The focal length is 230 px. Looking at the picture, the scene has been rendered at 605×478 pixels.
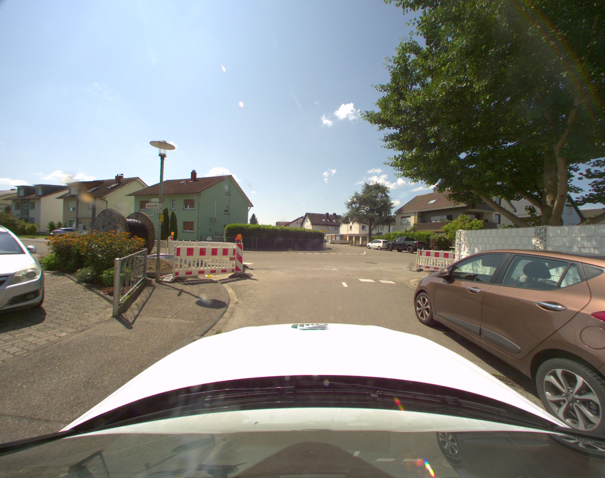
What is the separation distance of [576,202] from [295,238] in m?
20.7

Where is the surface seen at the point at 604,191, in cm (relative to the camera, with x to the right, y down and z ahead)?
(855, -130, 650)

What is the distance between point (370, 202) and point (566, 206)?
36189mm

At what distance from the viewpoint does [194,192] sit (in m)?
26.4

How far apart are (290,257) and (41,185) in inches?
2089

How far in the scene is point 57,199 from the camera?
134 feet

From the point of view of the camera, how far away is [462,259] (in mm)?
3519

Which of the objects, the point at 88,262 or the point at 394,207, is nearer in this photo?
the point at 88,262

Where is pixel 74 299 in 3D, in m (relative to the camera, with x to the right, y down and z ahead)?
(-4.67, 1.23, 4.56)

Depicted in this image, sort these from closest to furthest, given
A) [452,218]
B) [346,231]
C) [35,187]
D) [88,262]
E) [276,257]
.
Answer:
[88,262] → [276,257] → [452,218] → [35,187] → [346,231]

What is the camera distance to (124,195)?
36443 millimetres

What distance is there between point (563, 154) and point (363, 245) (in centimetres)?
4140

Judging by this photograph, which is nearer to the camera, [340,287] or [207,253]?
[340,287]

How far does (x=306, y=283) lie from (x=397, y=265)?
7.67 m

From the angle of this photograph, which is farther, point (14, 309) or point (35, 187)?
point (35, 187)

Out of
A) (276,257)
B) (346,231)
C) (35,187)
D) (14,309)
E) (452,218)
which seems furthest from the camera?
(346,231)

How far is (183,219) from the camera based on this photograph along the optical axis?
2821 centimetres

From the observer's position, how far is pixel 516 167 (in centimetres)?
683

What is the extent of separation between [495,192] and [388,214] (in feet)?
123

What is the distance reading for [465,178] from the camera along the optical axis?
6044mm

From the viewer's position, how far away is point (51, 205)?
4022 cm

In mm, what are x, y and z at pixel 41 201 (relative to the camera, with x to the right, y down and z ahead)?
(-45788, -6229, 39108)

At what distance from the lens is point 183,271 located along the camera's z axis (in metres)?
7.19
